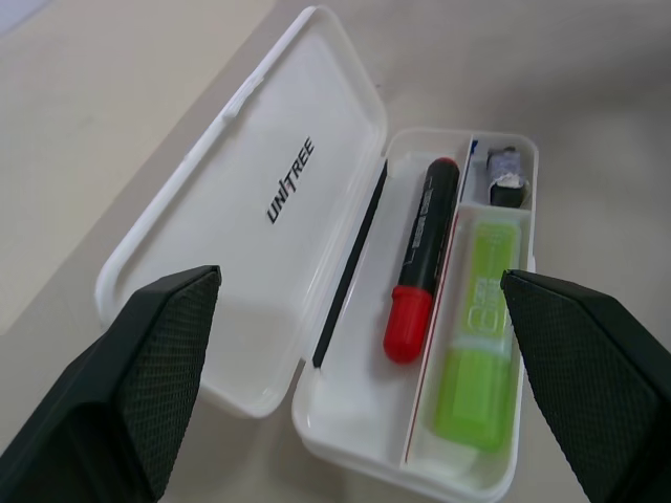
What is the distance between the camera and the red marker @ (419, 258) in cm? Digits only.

21

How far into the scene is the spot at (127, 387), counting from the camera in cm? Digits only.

6

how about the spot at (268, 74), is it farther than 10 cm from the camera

yes

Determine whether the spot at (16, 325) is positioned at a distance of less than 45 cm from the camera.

yes

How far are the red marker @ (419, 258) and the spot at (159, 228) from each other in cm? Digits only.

12

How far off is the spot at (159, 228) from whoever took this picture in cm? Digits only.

14

